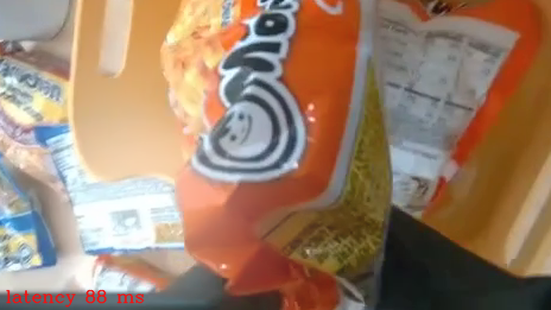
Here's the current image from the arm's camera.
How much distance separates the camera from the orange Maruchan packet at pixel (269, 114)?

About 6.0 cm.

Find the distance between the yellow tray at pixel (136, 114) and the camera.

Close to 21.6 cm.

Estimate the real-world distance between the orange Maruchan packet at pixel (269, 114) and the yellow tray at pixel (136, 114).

Straight line: 17.4 cm.

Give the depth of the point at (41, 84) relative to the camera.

That's 29.7 cm.

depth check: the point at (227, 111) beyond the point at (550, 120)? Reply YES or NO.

NO

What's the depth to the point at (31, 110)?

Looks like 30.6 cm.

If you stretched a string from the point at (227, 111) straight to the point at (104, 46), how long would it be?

Roughly 16.2 cm.

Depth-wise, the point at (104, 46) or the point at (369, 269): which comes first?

Should be the point at (369, 269).

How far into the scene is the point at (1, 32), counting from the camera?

The point at (1, 32) sits about 29.0 cm away.

